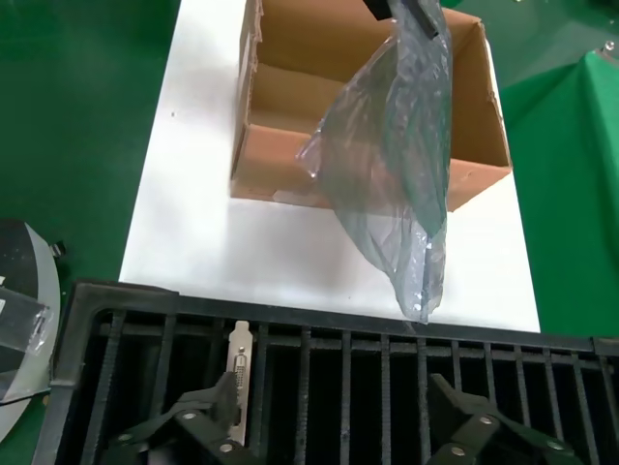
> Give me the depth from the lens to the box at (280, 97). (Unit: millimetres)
562 millimetres
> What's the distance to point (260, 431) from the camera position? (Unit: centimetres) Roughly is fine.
32 centimetres
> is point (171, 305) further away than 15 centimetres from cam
Yes
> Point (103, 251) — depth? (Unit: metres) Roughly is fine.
1.09 metres
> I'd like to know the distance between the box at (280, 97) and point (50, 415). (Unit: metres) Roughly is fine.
0.47 metres
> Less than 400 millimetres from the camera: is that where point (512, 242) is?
No
